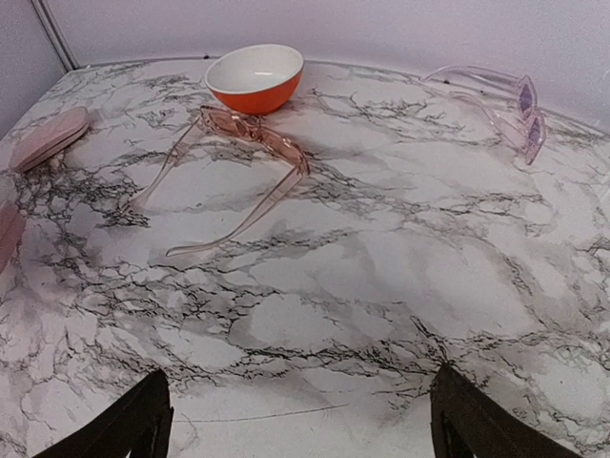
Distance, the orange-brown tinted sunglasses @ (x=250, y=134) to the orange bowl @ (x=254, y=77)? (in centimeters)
8.9
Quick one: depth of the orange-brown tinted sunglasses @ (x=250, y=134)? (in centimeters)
36.3
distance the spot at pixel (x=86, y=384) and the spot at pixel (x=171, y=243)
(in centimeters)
15.2
